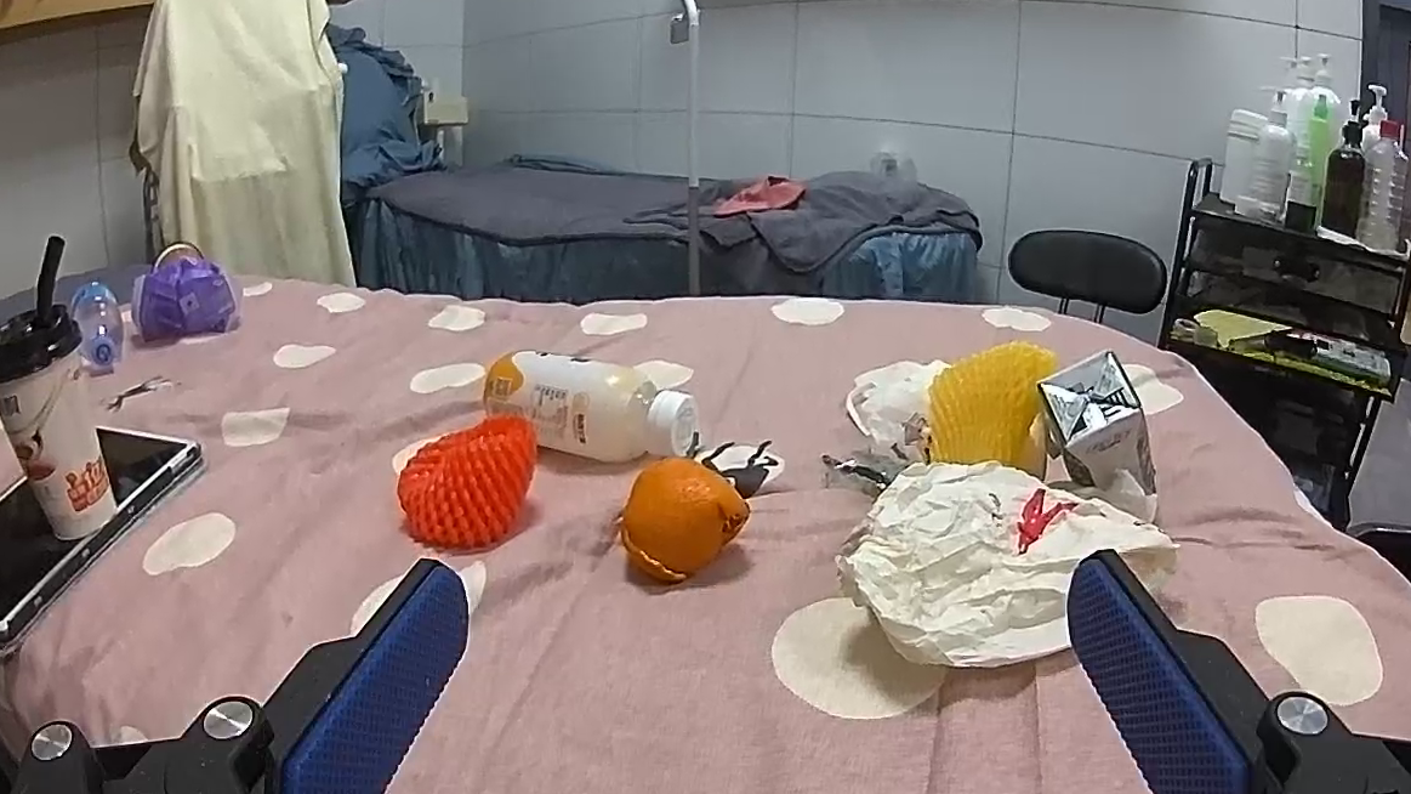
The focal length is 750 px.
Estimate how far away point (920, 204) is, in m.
1.391
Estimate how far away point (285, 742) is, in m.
0.063
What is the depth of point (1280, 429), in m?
0.873
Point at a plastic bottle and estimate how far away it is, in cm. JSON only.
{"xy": [589, 406], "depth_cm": 43.9}
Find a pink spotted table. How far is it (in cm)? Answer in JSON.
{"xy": [722, 764], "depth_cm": 22.2}
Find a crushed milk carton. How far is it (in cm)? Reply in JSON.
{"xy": [1104, 436], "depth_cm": 35.0}
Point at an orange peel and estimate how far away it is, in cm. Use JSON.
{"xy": [682, 517], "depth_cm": 32.5}
